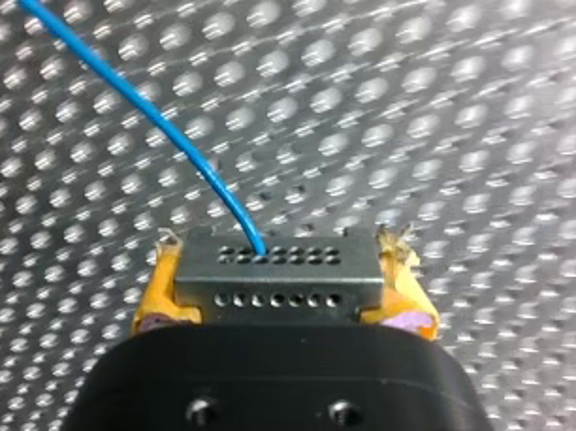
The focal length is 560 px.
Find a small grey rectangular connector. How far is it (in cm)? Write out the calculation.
Location: (313, 283)
Opposite edges: (177, 275), (383, 277)
Apparent span = √((383 - 177)² + (277 - 275)²) = 206 px
Physical span ≈ 4.3 cm
Distance = focal length × physical span / apparent span = 560 × 4.3 / 206 = 11.7 cm
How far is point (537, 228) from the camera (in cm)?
26.2
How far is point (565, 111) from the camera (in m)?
0.239
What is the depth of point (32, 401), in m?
0.351
